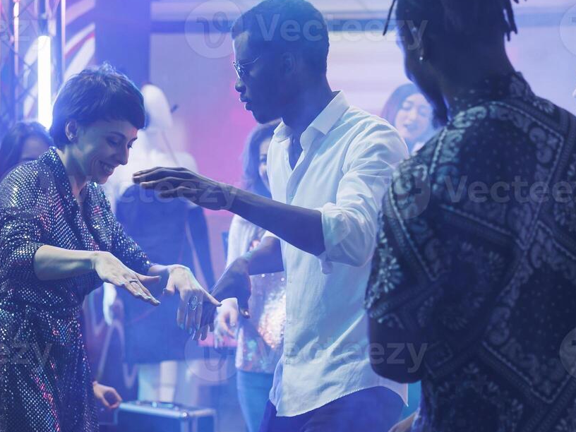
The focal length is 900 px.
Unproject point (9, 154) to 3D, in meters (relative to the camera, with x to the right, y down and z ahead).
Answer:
(-1.17, -0.26, 3.73)

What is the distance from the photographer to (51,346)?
2.37m

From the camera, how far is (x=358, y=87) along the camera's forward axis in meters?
10.4

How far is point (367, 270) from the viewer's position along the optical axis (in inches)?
86.5

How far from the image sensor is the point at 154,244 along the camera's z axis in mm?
5608

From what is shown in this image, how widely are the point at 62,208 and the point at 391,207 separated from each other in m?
1.45

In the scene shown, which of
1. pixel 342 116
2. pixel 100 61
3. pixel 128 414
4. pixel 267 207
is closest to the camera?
pixel 267 207

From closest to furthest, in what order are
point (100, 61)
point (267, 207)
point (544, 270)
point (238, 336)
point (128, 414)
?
1. point (544, 270)
2. point (267, 207)
3. point (238, 336)
4. point (128, 414)
5. point (100, 61)

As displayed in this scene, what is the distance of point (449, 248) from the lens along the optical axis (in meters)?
1.23

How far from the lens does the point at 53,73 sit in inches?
263

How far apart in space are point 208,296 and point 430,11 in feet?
4.17

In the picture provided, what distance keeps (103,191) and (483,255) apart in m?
1.78

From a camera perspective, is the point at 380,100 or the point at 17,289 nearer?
the point at 17,289

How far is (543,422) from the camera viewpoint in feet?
4.10

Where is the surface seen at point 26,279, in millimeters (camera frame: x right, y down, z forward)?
(-693, 167, 2357)

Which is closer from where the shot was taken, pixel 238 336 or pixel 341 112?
pixel 341 112

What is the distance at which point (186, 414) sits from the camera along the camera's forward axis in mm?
4573

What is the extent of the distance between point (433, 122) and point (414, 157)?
0.63 feet

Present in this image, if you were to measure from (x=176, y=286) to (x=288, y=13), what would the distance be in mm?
780

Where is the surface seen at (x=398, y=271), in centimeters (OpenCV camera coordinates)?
(15, 8, 124)

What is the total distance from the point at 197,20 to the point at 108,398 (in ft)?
26.8

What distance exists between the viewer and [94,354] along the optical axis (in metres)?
4.58

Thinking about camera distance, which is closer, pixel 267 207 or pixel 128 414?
pixel 267 207
